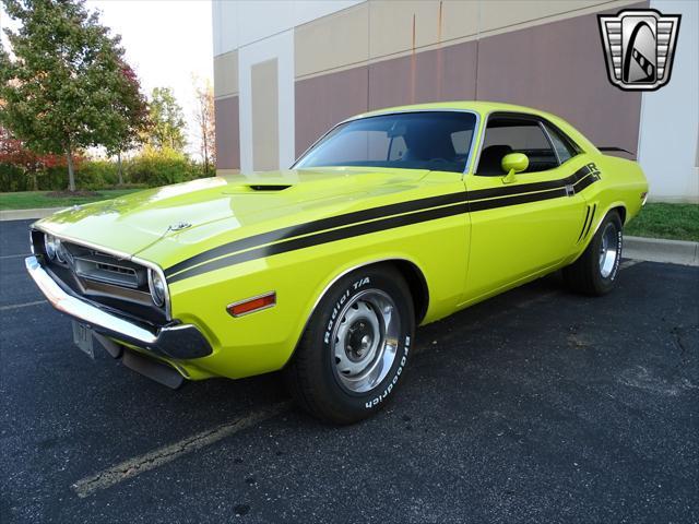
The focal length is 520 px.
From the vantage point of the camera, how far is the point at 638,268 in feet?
19.4

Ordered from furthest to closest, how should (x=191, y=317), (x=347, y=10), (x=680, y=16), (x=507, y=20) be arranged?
(x=347, y=10)
(x=507, y=20)
(x=680, y=16)
(x=191, y=317)

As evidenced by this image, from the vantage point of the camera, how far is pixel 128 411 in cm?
267

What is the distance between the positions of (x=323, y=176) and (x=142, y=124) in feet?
69.8

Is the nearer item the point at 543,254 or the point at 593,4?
the point at 543,254

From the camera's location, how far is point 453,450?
90.0 inches

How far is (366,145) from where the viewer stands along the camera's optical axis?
372 cm

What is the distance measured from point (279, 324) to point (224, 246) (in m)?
0.38

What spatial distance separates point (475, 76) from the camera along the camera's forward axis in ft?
37.8

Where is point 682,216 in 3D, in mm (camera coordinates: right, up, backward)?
(4794, 653, -7559)

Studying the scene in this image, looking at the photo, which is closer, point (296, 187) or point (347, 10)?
point (296, 187)

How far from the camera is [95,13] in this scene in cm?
1681

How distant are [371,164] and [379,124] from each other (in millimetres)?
484

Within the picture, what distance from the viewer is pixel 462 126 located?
338 centimetres

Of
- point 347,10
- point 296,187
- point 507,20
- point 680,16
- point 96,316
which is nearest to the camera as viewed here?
point 96,316

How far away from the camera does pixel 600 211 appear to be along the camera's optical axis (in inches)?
169

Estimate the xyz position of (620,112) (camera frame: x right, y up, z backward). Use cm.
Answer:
(484, 266, -936)

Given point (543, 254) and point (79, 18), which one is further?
point (79, 18)

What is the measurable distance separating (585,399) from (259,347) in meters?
1.79

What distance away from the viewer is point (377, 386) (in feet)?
8.43

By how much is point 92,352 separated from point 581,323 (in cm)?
335

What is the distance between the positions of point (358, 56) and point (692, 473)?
46.5ft

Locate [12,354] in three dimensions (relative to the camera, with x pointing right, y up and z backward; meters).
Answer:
(-2.20, -0.60, -3.43)
